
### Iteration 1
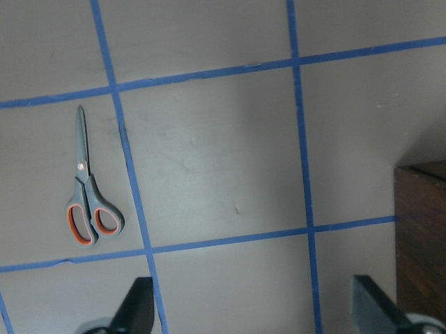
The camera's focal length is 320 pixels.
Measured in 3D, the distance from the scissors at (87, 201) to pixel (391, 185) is 434 mm.
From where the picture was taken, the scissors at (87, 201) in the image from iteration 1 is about 459 mm away.

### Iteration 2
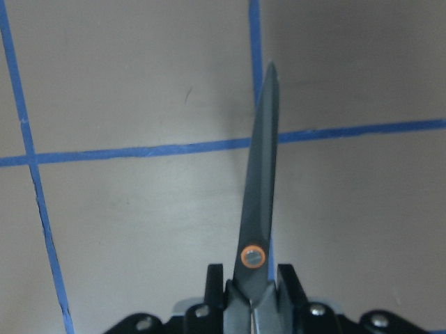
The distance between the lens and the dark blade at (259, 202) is 146 mm.
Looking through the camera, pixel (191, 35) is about 292 mm away.
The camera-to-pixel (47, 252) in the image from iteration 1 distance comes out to 478 mm.
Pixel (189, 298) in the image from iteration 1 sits 499 mm from the camera.
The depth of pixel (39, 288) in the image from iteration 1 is 492 mm.
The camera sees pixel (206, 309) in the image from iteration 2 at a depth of 113 mm.
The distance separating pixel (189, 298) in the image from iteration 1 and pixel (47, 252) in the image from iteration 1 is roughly 223 mm.
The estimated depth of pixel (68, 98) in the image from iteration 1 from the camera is 428 mm.
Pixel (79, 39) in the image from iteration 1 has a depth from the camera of 412 mm.
